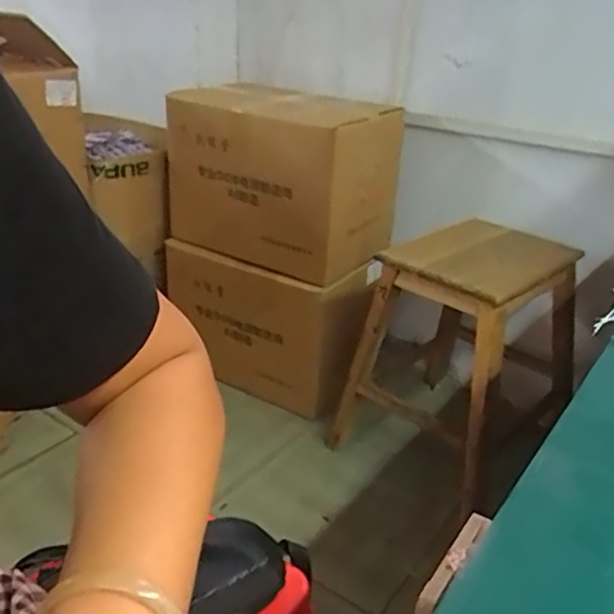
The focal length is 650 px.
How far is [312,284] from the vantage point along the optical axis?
1.42 metres

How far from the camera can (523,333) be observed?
4.976 feet

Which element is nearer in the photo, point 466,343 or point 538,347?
point 538,347

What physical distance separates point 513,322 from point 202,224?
773 millimetres

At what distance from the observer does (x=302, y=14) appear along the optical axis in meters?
1.54

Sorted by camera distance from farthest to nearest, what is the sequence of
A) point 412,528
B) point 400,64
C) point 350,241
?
point 400,64
point 350,241
point 412,528

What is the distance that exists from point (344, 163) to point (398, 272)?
10.65 inches

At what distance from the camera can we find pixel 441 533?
1.24m

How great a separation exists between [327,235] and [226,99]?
0.36 m

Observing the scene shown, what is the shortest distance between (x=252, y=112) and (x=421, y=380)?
2.753 ft

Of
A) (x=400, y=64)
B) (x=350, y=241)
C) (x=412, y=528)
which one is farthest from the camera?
(x=400, y=64)

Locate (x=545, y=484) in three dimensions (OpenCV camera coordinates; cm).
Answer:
(13.5, 10.1, 36.5)

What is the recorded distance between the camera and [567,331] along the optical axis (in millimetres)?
1445

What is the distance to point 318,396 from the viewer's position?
4.954ft

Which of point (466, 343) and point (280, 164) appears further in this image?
point (466, 343)

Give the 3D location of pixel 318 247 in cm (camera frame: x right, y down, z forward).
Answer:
(2.4, -12.6, 137.3)

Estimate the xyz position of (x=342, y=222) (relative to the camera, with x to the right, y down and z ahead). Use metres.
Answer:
(0.077, -0.184, 1.400)

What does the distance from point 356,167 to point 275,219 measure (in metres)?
0.21

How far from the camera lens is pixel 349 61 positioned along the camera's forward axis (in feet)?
5.12

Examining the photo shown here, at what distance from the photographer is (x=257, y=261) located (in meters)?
1.48

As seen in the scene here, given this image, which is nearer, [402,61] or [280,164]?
[280,164]

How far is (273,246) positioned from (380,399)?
40.8 cm

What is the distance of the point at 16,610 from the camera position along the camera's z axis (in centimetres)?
36.0
